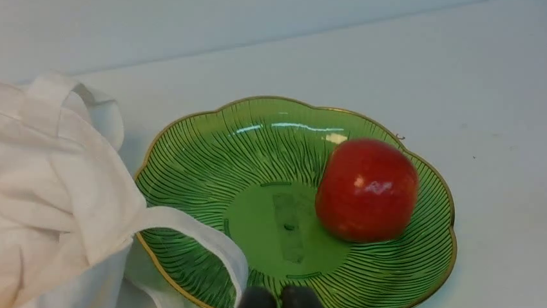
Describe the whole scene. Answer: A shiny fruit-like object rests in a scalloped glass dish on a pale surface. Some light fabric with a strap is bunched up at the left, with the strap hanging over the dish. Dark gripper tips show at the bottom edge.
Give me the range from the camera to the red apple-like fruit near (366, 190). I need it in centimetres. Answer: The red apple-like fruit near (366, 190) sits about 41.3 cm away.
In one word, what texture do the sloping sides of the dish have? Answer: Ribbed
Which of the two, the spot at (330, 152) or the spot at (81, 192), is further from the camera? Answer: The spot at (330, 152), it's more distant.
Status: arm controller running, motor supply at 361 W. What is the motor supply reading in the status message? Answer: It reads 361 W.
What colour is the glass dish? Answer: The glass dish is green with a gold-coloured rim.
